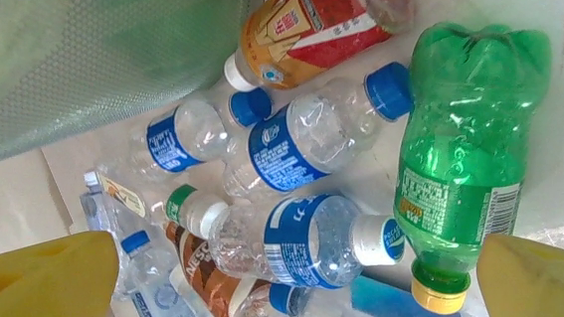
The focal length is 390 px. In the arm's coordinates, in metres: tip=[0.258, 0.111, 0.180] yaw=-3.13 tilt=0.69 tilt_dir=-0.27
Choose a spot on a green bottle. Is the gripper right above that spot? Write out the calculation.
Green bottle: at (478, 81)
Where the gripper would land: (451, 131)
Error right in the picture ≈ 0.008 m
Error up in the picture ≈ 0.024 m
Picture right, in the arm's axes = (cos(yaw), sin(yaw)) = (cos(-3.13), sin(-3.13)) = (-1.000, -0.012)
Picture up, in the arm's axes = (-sin(yaw), cos(yaw)) = (0.012, -1.000)
Move = error right * picture right + error up * picture up = 0.008 * (-1.000, -0.012) + 0.024 * (0.012, -1.000) = (-0.008, -0.024) m
New position = tip + move = (0.258, 0.111) + (-0.008, -0.024) = (0.250, 0.087) m
Distance to move = sqrt((-0.008)^2 + (-0.024)^2) = 0.025 m
Lined up (within 0.02 m)? 0.025 >= 0.02, so no
